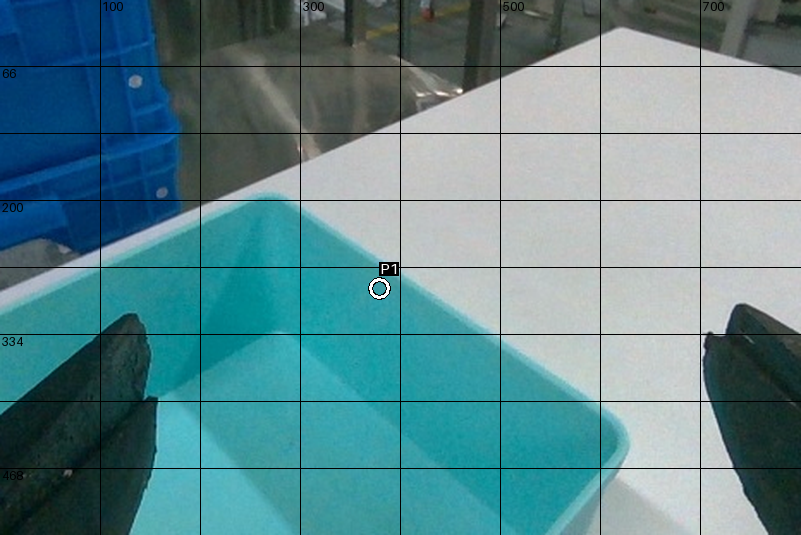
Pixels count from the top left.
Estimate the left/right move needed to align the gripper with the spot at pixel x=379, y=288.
left 0.7 cm

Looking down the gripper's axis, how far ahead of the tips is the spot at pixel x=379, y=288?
19.2 cm

